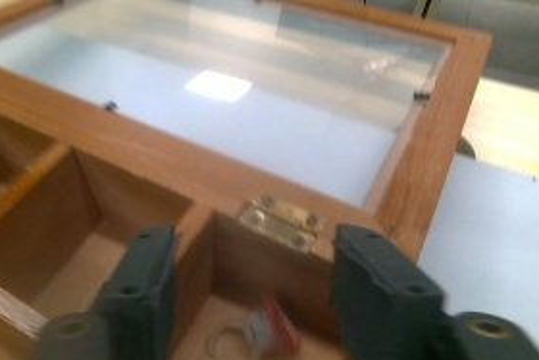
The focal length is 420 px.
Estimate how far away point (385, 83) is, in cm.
21.4
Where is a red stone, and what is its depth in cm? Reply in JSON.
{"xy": [249, 341], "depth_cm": 16.0}
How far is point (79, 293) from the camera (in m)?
0.175
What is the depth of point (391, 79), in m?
0.216
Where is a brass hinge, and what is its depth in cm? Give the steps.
Position in the image: (278, 220)
Opposite edges: (247, 204), (317, 237)
Size in pixels = √((317 − 247)² + (237 − 204)²) = 77 px
Actual size ≈ 2.5 cm
Depth = focal length × actual size / size in pixels = 420 × 2.5 / 77 = 13.6 cm
